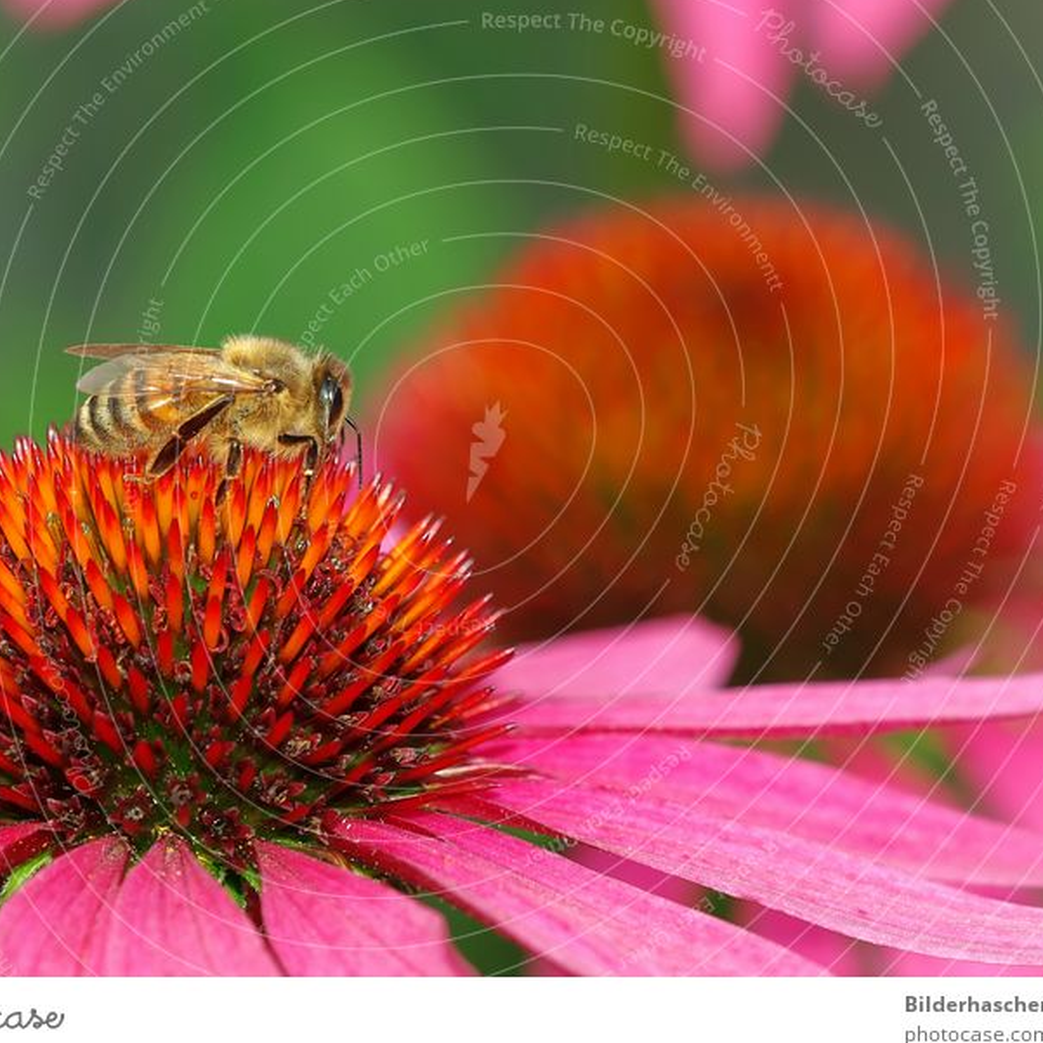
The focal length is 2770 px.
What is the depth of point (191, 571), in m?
0.132
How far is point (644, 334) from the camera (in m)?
0.179
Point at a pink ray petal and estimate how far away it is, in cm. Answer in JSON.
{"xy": [821, 807], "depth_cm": 14.1}
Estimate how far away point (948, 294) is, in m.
0.189
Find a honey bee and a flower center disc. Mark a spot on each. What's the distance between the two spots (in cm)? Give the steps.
Honey bee: at (212, 401), depth ≈ 14.1 cm
Flower center disc: at (169, 649), depth ≈ 12.8 cm
Offset in the image plane ≈ 1.2 cm
Depth offset = 14.1 - 12.8 = 1.3 cm
Straight-line distance = √(offset in the image plane² + depth offset²) = √(1.2² + 1.3²) = 1.8 cm
